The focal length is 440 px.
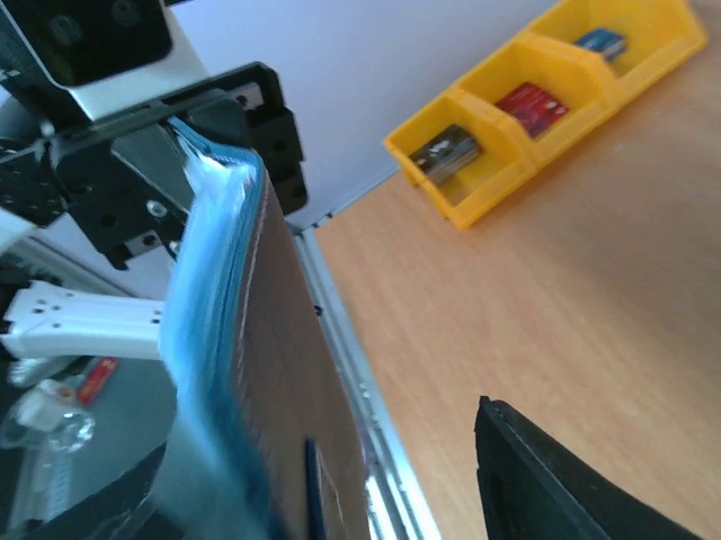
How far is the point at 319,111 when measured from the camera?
670 mm

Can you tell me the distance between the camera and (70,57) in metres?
0.141

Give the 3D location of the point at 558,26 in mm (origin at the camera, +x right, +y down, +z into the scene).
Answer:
(283, -339, 618)

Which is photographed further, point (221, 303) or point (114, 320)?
point (114, 320)

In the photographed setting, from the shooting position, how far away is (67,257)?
2.271 ft

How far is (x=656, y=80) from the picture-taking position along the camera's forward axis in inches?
20.60

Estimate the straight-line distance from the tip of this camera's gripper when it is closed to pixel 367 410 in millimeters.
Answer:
425

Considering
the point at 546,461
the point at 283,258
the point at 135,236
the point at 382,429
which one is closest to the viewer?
the point at 546,461

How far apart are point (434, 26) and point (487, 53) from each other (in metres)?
0.108

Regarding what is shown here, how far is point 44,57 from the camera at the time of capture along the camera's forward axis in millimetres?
141

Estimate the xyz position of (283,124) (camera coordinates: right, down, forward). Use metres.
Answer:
(-0.034, -0.066, 0.204)

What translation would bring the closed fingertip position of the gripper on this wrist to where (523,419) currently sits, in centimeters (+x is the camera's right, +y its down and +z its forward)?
(2.9, -0.6, -1.5)

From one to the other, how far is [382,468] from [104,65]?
429 mm

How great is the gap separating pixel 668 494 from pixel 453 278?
0.286m

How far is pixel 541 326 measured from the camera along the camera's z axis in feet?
1.496

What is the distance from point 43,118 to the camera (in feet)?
0.731

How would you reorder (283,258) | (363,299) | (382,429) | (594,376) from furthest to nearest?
(363,299), (382,429), (594,376), (283,258)

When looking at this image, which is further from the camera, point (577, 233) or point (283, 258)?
point (577, 233)

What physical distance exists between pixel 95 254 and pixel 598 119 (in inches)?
29.48

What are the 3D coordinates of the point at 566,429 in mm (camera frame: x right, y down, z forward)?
(187, 146, 395)

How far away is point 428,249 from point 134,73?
18.10 inches

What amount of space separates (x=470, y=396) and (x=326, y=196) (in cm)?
44.5

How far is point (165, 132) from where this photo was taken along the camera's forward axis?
0.159 meters

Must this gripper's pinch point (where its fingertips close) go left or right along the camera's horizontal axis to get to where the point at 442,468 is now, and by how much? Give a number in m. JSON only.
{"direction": "right", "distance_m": 0.082}

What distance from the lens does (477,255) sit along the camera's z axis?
54.1cm

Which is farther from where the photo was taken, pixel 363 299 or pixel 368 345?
pixel 363 299

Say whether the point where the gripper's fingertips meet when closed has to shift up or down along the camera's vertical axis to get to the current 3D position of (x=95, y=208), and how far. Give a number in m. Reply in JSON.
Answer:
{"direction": "up", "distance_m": 0.057}
